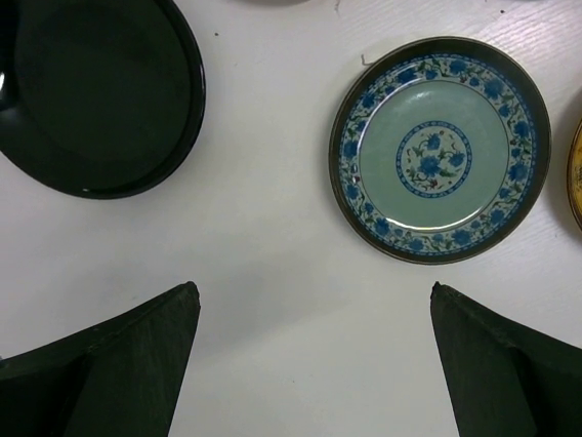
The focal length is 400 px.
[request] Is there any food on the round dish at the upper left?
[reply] No, there is no food on it.
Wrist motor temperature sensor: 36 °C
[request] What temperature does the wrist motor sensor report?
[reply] The wrist motor sensor reports 36 °C.
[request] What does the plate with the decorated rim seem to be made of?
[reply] It seems to be made of glazed ceramic.
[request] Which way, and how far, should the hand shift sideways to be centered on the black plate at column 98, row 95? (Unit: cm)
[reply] 14.5 cm left
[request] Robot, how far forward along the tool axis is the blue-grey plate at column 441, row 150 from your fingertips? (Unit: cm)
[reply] 14.8 cm
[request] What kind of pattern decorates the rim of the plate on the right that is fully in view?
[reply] Its rim has a blue floral pattern.
